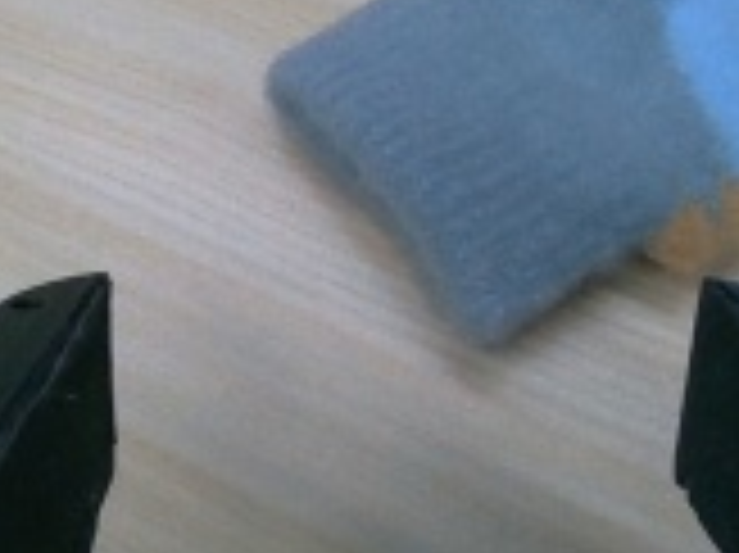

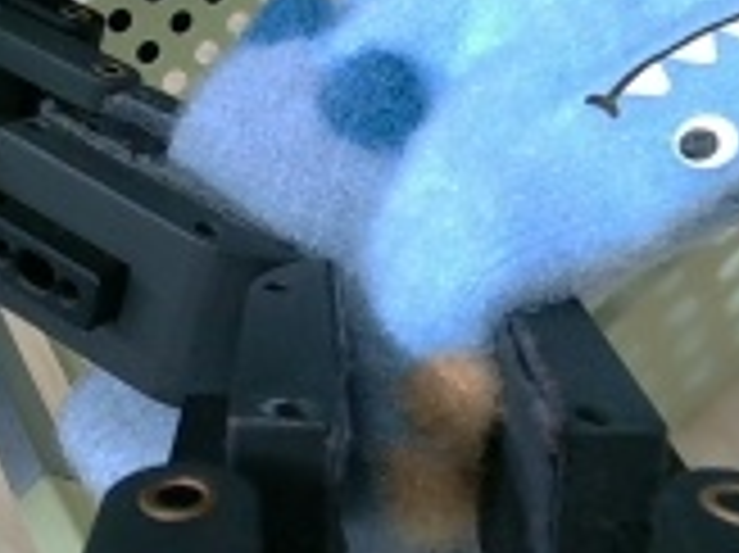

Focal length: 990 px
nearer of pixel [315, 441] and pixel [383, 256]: Pixel [315, 441].
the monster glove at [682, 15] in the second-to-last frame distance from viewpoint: 149 millimetres.
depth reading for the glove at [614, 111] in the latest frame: 95 millimetres.
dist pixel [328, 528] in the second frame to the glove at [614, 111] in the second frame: 49 millimetres.
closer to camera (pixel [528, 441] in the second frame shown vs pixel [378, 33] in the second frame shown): Pixel [528, 441] in the second frame shown.
